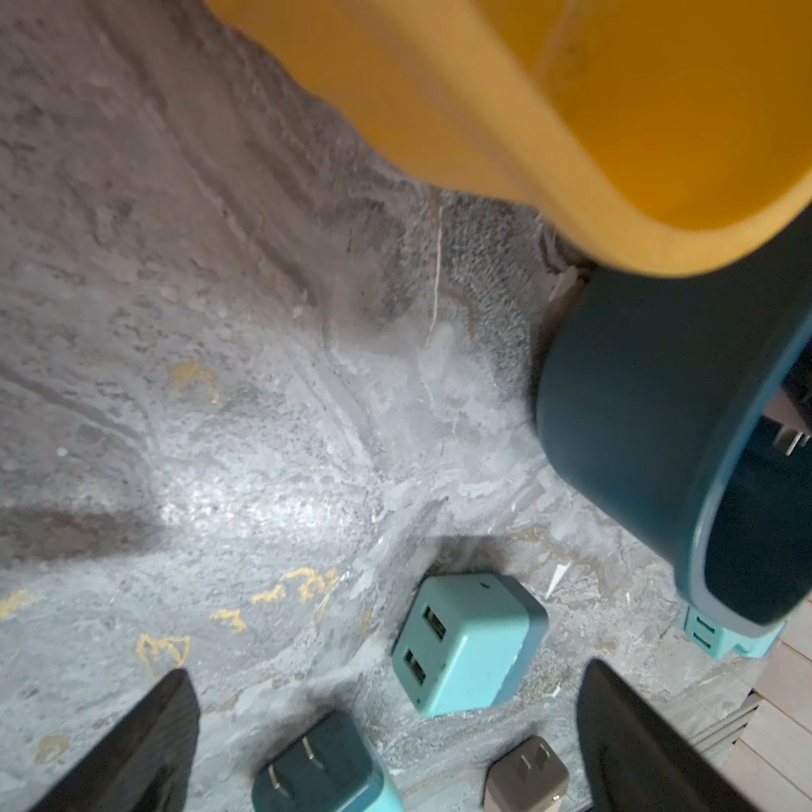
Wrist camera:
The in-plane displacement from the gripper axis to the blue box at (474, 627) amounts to 2.8 cm right and 3.7 cm down.
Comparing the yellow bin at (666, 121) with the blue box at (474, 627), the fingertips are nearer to the blue box.
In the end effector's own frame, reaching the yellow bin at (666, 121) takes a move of 5.5 cm right, 9.6 cm up and 4.3 cm forward.
